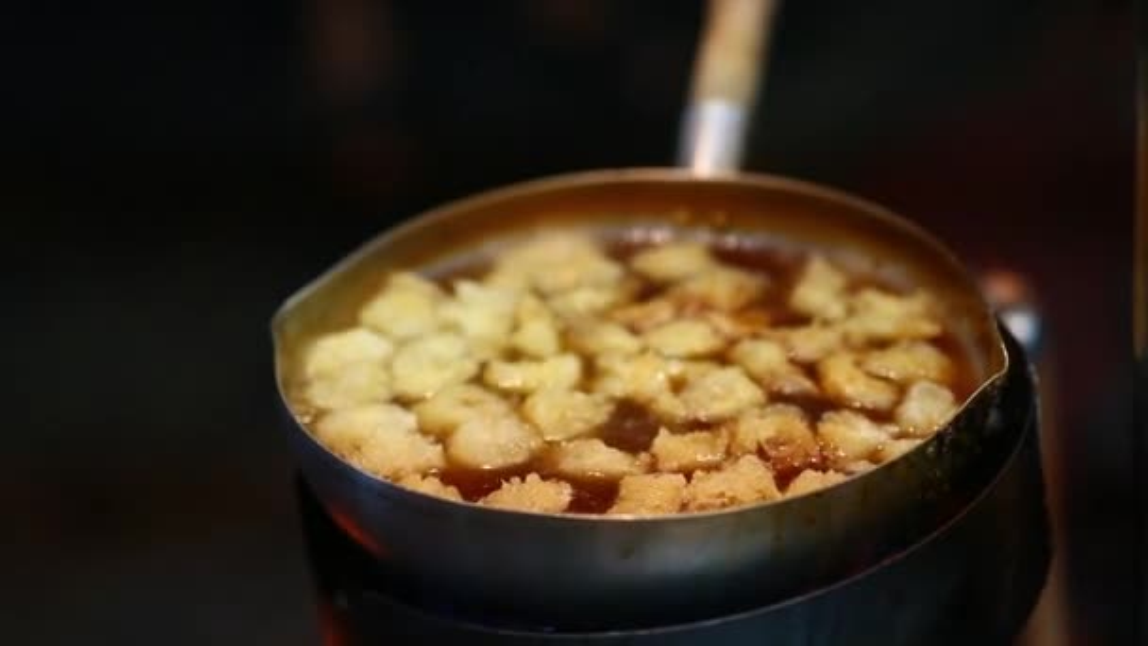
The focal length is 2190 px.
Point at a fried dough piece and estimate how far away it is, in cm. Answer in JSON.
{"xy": [380, 441], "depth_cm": 50.4}
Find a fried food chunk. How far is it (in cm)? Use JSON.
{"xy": [557, 263], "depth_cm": 57.6}
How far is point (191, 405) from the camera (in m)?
0.634
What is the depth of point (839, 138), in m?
0.757
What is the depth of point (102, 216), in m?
0.752
